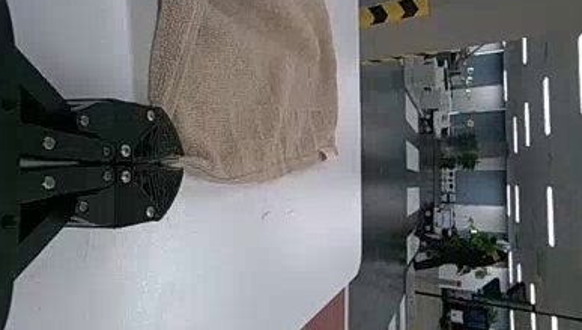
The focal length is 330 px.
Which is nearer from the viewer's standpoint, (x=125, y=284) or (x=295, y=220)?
(x=125, y=284)

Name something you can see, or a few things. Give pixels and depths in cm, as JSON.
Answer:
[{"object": "towel", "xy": [262, 79], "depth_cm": 29.8}]

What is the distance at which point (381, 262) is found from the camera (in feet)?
14.217

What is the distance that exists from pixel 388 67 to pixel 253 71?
17.123 ft

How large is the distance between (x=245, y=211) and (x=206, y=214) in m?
0.051

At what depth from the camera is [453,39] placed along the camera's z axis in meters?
2.407

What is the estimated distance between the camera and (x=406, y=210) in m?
6.241

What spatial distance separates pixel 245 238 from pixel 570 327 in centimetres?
782.9

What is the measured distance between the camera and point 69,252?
0.169 m

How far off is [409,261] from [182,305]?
271.78 inches

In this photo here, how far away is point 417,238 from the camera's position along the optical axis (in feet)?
24.872

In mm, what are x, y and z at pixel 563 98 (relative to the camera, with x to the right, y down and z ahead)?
(5065, -1233, 5987)

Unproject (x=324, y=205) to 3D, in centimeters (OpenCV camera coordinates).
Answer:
(4.6, 5.6, 45.5)

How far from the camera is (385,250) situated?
4.595 m

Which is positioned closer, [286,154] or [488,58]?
[286,154]

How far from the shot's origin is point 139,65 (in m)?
0.208

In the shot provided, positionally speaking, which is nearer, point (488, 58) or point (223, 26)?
point (223, 26)

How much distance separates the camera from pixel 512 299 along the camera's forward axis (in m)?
5.326
